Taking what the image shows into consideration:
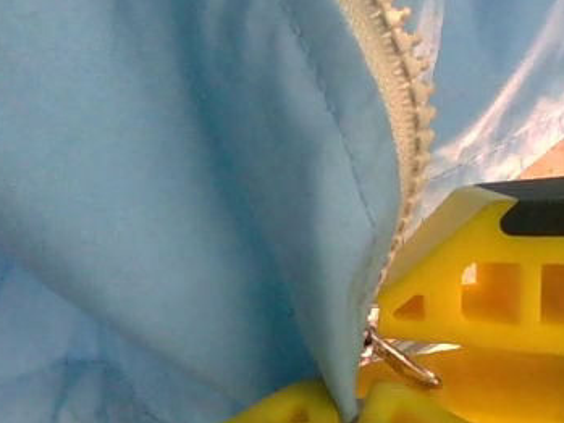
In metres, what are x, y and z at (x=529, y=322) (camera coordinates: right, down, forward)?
(0.040, 0.018, 0.099)

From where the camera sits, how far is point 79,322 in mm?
212

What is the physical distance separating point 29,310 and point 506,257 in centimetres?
16.2

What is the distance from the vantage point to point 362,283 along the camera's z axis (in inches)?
3.25

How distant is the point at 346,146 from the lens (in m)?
0.080

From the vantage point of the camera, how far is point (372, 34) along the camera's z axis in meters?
0.077

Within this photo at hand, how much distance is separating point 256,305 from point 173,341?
0.59 inches

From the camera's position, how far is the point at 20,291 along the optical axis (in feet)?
0.684

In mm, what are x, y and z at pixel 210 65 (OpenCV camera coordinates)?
(-10, -21, 90)

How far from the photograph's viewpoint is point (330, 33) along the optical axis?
0.078 metres

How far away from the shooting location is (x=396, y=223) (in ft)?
0.276

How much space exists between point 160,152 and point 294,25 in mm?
30

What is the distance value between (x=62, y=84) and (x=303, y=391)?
0.061 m

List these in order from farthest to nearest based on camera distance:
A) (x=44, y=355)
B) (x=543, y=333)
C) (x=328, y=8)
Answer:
(x=44, y=355) > (x=543, y=333) > (x=328, y=8)

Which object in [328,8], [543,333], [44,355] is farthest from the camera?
[44,355]

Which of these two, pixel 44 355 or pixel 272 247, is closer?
pixel 272 247

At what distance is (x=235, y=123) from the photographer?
3.49 inches

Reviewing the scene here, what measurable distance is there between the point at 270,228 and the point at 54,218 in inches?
1.50

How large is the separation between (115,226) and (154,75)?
2.4 centimetres

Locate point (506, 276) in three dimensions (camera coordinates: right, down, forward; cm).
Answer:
(3.8, 1.1, 10.3)

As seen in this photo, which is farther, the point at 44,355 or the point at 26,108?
the point at 44,355

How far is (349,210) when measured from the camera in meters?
0.080

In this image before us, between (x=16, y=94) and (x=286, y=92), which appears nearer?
(x=286, y=92)
